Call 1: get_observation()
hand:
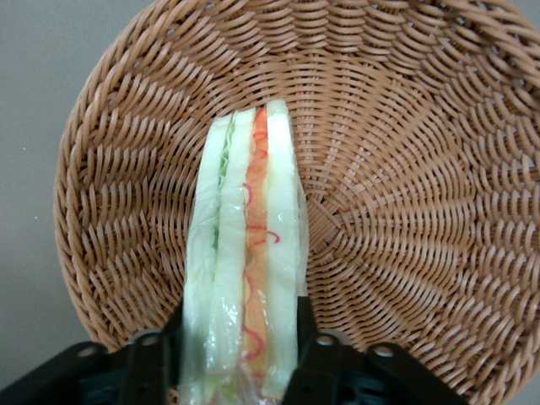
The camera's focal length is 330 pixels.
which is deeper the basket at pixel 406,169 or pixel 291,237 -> basket at pixel 406,169
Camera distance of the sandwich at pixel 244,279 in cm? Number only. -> 13.2
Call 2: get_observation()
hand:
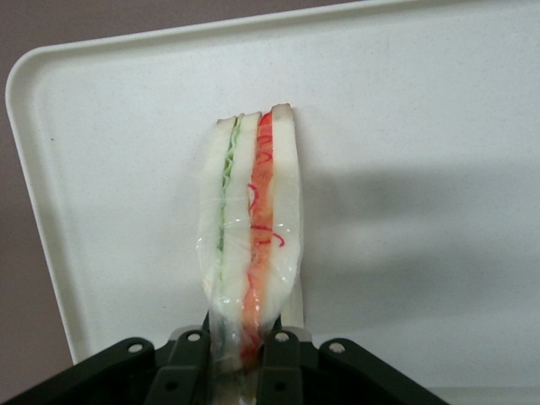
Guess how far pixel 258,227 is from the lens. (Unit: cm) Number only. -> 14.2
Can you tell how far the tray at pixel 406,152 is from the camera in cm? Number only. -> 19.6
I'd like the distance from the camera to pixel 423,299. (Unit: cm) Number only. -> 21.4
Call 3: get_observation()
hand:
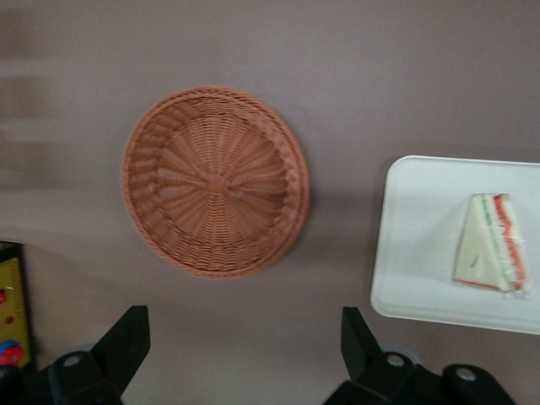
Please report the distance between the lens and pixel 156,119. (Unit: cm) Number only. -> 48.9
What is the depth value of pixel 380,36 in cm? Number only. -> 46.1
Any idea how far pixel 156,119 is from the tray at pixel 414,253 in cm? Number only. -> 45.0
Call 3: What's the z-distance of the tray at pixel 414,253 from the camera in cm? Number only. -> 51.8
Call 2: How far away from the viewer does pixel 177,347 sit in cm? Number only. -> 11.2
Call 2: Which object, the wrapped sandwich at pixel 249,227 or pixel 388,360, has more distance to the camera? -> pixel 388,360
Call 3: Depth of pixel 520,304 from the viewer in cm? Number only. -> 51.0
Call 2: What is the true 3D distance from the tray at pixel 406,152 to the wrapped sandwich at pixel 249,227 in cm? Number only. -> 11.3
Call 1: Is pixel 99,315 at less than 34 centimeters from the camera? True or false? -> true
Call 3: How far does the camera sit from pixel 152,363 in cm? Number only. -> 64.5
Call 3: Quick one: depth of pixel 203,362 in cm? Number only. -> 62.6
